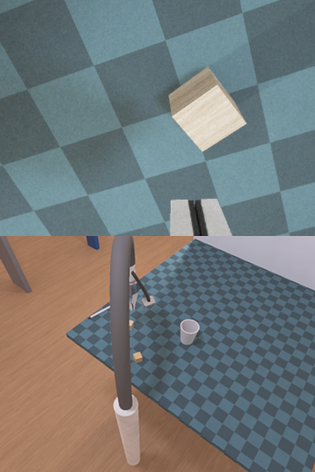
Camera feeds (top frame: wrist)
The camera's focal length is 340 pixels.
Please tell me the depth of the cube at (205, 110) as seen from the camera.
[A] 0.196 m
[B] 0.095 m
A
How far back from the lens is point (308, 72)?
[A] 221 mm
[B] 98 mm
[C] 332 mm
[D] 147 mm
A
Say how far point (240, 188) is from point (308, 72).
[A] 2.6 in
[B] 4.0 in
B
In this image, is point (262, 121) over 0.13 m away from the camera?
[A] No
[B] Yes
B
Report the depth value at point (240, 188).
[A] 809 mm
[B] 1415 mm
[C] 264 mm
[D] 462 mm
C
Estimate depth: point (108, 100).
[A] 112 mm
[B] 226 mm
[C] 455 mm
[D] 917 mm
B
